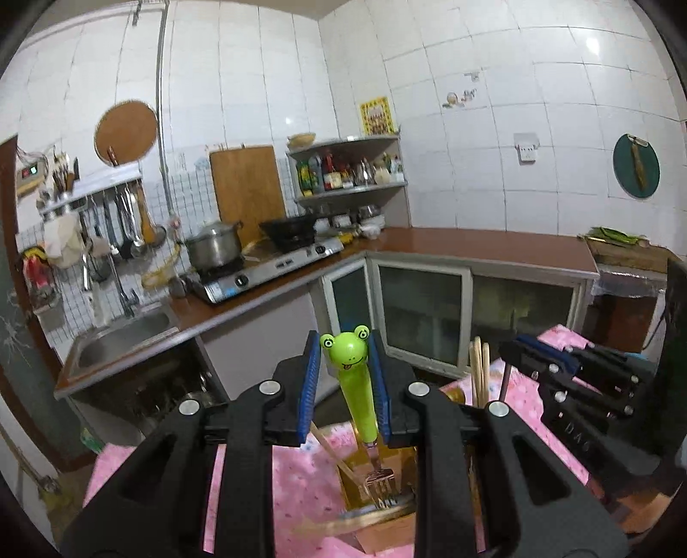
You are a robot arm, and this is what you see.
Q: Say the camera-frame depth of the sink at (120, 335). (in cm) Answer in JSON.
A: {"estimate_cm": 76.7}
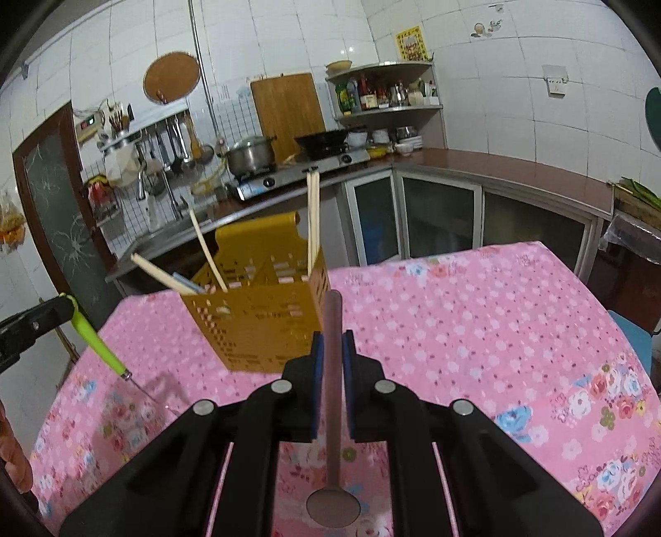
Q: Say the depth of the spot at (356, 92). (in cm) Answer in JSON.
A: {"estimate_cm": 140.3}
